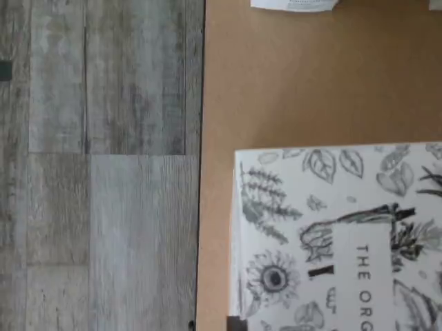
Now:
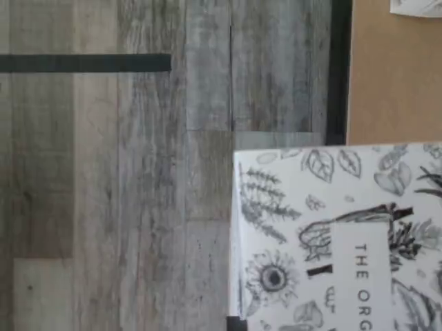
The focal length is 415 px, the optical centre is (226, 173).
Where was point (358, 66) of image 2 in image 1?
[210, 71]
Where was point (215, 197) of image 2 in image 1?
[65, 235]
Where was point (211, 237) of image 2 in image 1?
[59, 286]
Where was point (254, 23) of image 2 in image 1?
[113, 24]
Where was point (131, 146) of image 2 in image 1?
out of view
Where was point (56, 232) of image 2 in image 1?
out of view
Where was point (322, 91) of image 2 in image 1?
[198, 105]
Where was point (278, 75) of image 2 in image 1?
[144, 86]
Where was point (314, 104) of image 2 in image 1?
[188, 121]
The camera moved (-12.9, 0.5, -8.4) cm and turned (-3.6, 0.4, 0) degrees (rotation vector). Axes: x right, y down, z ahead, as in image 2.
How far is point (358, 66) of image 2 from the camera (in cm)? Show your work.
Match in image 1: (210, 71)
Lens distortion: small
With the camera's turn undone = (210, 71) rotated by (3.6, -0.4, 0) degrees = (207, 43)
Parallax in x = 207 − 358 = -151 px
Pixels from centre = 207 − 226 = -19 px
Depth = (focal length × move right − pixels from centre × move ahead) ÷ parallax = (415 × (-12.9) − (-19) × (-8.4)) ÷ (-151) = (-5353.5 − 159.6) ÷ (-151) = -5513.1 ÷ (-151) = 36.5 cm
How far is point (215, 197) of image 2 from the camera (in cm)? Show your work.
Match in image 1: (65, 235)
Lens distortion: small
With the camera's turn undone = (65, 235) rotated by (3.6, -0.4, 0) degrees = (63, 209)
Parallax in x = 63 − 215 = -152 px
Pixels from centre = 63 − 226 = -163 px
Depth = (focal length × move right − pixels from centre × move ahead) ÷ parallax = (415 × (-12.9) − (-163) × (-8.4)) ÷ (-152) = (-5353.5 − 1369.2) ÷ (-152) = -6722.7 ÷ (-152) = 44.2 cm
